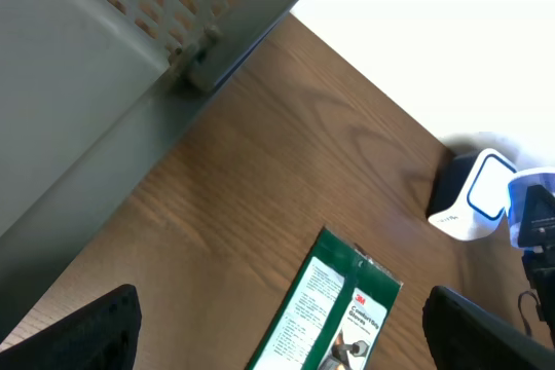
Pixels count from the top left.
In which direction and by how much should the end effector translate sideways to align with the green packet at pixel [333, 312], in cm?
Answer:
Best guess: 6.1 cm to the right.
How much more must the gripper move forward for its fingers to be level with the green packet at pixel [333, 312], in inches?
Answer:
I'd say 8.9 in.
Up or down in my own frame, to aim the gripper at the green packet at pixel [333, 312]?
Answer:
You'd move down.
